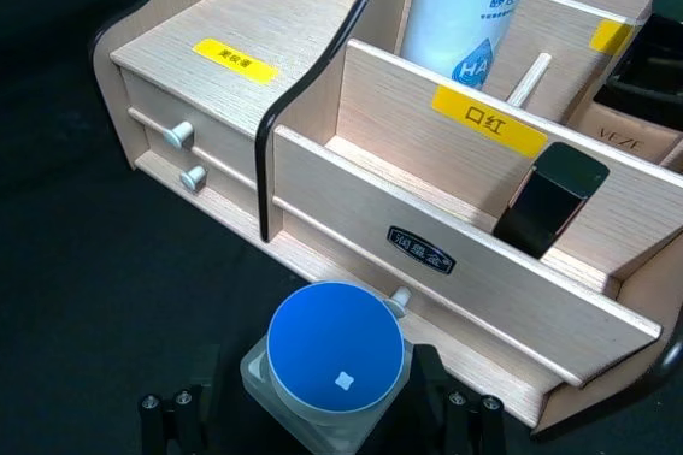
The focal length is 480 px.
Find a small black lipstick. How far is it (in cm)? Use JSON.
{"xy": [549, 201], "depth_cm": 15.4}
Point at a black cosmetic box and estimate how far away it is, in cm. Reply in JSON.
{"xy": [665, 54], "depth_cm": 17.1}
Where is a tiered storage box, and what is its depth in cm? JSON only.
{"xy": [275, 18], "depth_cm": 27.4}
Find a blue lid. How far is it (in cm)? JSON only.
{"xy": [334, 360], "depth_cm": 19.2}
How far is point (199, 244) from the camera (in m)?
0.275
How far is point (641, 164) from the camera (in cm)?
17.7
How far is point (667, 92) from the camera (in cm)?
17.9
